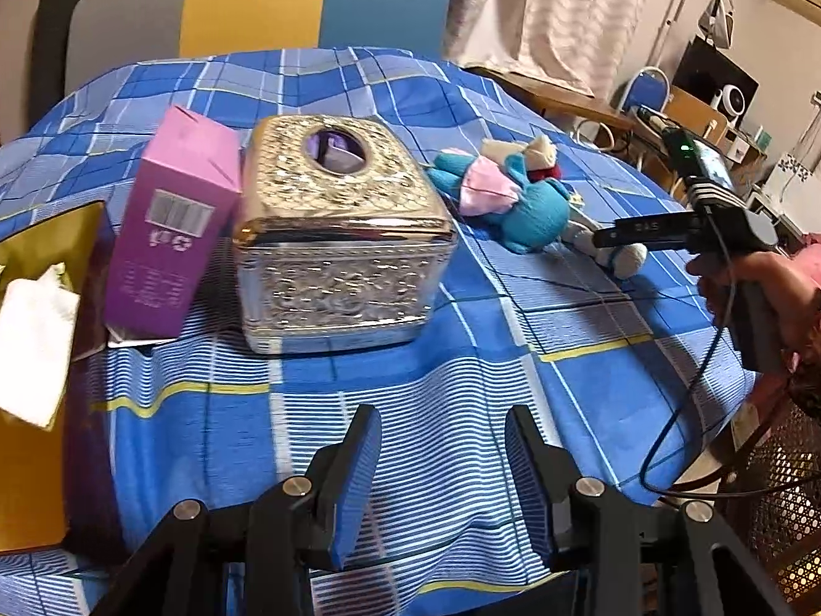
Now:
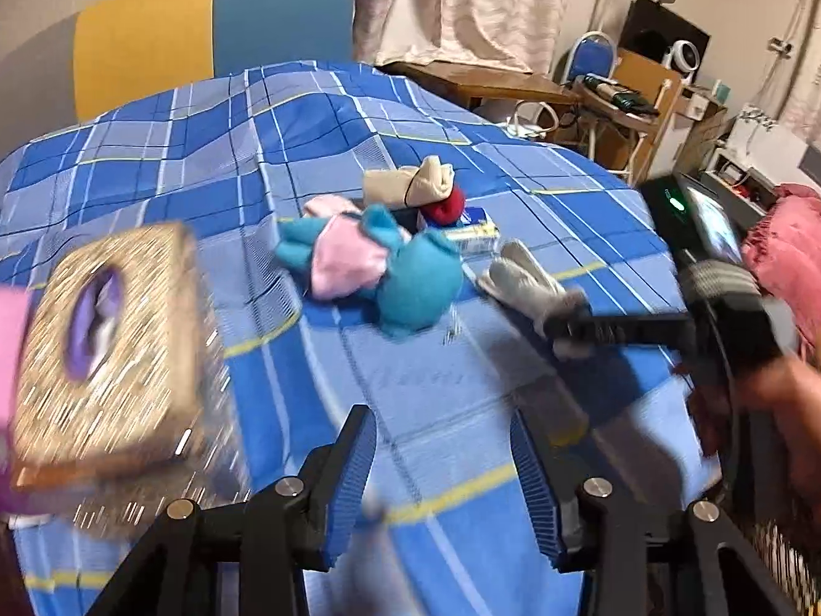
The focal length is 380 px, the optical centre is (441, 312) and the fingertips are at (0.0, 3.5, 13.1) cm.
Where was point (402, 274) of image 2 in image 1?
[532, 204]
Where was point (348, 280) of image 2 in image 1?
[489, 202]
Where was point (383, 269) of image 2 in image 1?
[516, 198]
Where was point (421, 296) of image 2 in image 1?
[543, 222]
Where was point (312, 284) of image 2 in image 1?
[460, 200]
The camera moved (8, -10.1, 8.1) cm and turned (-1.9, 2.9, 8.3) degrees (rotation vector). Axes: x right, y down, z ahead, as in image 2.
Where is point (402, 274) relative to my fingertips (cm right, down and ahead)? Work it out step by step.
Match in image 1: (532, 204)
Lens distortion: too large to triangulate
Estimated depth ≈ 26.8 cm
Right of the camera = (x - centre x) × depth / focal length = (402 - 441) × 26.8 / 380 = -2.8 cm
Down from the camera = (y - centre y) × depth / focal length = (274 - 312) × 26.8 / 380 = -2.7 cm
Offset = (right, down, depth) - fingertips = (-2.8, -2.7, 26.8) - (0.0, 3.5, 13.1) = (-2.8, -6.2, 13.7) cm
Between the fingers? no
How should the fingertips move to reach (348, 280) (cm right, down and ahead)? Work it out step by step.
Match in image 1: (489, 202)
Lens distortion: small
Without the rotation = (489, 202) rotated by (1.9, -2.9, -8.3) degrees = (453, 184)
Shift in x = 453 - 348 = 105 px
Pixels from centre = 453 - 441 = 12 px
Depth = (focal length × move right - pixels from centre × move ahead) / shift = (380 × 8 - 12 × 8.1) / 105 = (3040 - 97.2) / 105 = 2942.8 / 105 = 28.0 cm
Right of the camera ≈ -7.1 cm
Down from the camera ≈ -2.4 cm
Offset = (right, down, depth) - fingertips = (-7.1, -2.4, 28.0) - (0.0, 3.5, 13.1) = (-7.1, -5.9, 14.9) cm
Between the fingers? no
